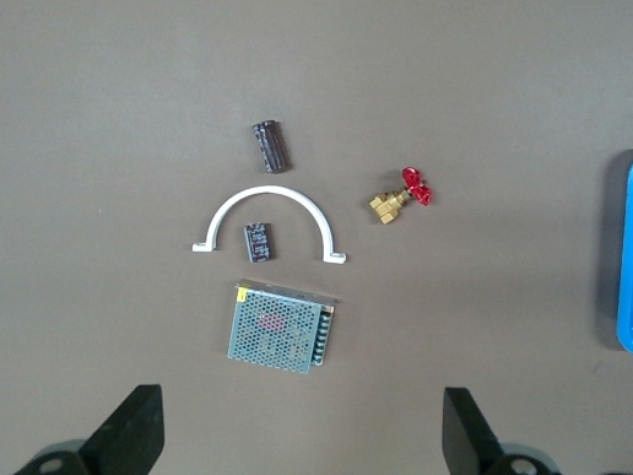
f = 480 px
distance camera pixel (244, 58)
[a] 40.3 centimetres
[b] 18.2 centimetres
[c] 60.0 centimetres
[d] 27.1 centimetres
c

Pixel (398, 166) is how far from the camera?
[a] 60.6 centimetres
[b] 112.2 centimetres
a

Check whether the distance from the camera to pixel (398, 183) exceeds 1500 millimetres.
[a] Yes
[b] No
b

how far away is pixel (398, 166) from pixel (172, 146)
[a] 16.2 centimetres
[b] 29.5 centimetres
b

